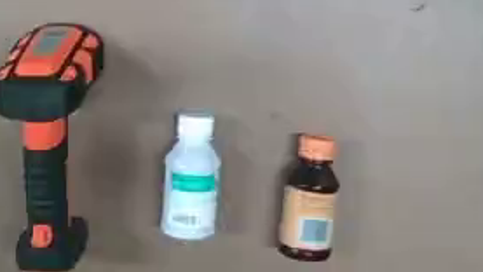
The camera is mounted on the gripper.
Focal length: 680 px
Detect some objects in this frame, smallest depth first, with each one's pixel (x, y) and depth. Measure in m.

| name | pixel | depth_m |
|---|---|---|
| brown bottle | [306, 229] | 0.537 |
| white plastic bottle | [192, 166] | 0.538 |

